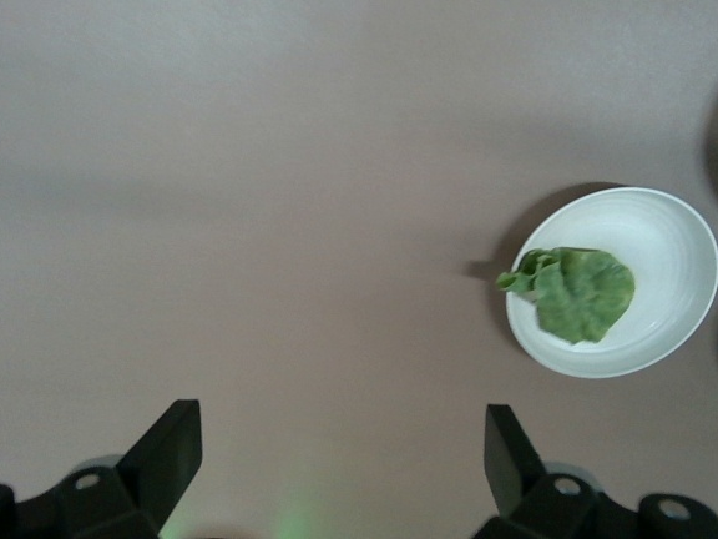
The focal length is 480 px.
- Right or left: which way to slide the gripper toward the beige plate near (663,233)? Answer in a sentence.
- With the gripper as reference, the beige plate near (663,233) sits to the right.
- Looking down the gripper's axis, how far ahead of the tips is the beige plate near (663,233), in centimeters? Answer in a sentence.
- Moving straight along its axis, the tool tip reaches the level of the beige plate near (663,233) after 29.4 centimeters.
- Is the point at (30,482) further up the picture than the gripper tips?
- No.
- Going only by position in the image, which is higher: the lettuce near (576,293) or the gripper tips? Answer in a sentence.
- In the image, the lettuce near (576,293) appears higher than the gripper tips.
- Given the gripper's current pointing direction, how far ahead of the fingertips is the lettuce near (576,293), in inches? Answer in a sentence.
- The approach-axis offset between the TCP and the lettuce near (576,293) is 11.9 inches.
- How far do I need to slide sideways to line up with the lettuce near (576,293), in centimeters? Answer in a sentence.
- Laterally, the lettuce near (576,293) lies away from the gripper tips by 20.6 centimeters right.
